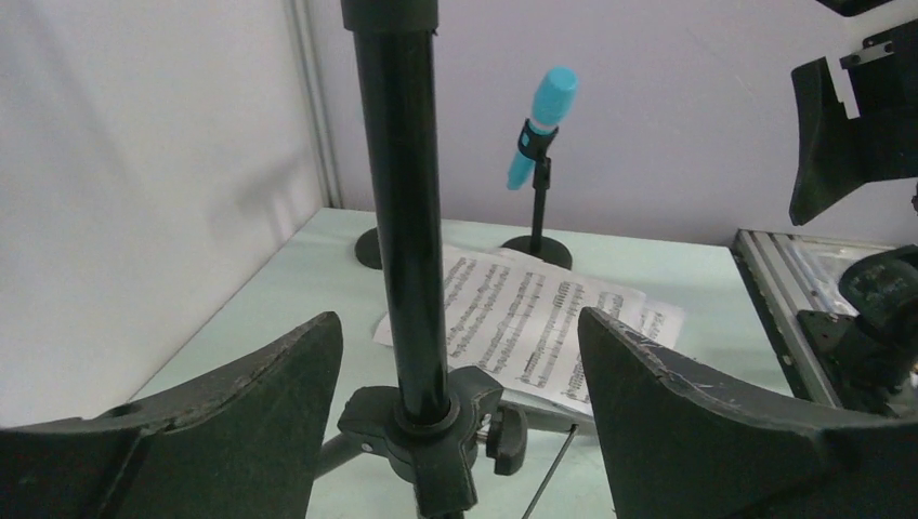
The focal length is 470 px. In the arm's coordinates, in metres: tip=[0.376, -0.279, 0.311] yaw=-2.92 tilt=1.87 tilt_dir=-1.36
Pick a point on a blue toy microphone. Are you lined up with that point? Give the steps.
Blue toy microphone: pixel (555, 92)
Where the gripper would land if it went straight down: (462, 425)
Offset right in the picture ≈ 0.107 m
Offset up in the picture ≈ 0.416 m
Picture right, in the arm's axes = (cos(yaw), sin(yaw)) = (cos(-2.92), sin(-2.92)) = (-0.976, -0.220)
Picture up, in the arm's axes = (-sin(yaw), cos(yaw)) = (0.220, -0.976)
Move = offset right × picture right + offset up × picture up = 0.107 × (-0.976, -0.220) + 0.416 × (0.220, -0.976) = (-0.013, -0.430) m
New position = tip + move = (0.376, -0.279) + (-0.013, -0.430) = (0.363, -0.709) m
Length of the move = √((-0.013)² + (-0.430)²) = 0.430 m
Lined up (within 0.02 m)? 0.430 ≥ 0.02, so no
